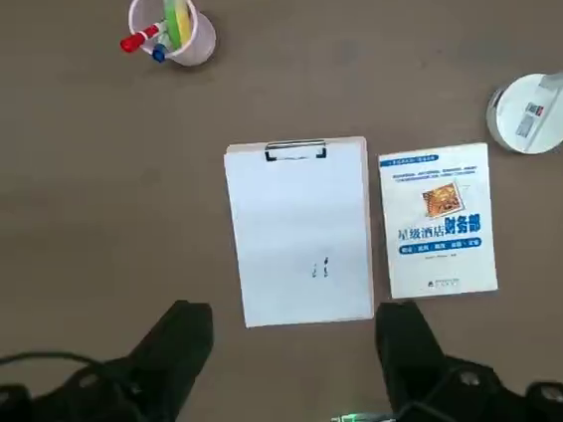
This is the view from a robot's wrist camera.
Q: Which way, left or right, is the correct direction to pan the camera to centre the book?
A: right
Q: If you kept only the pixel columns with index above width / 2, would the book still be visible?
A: yes
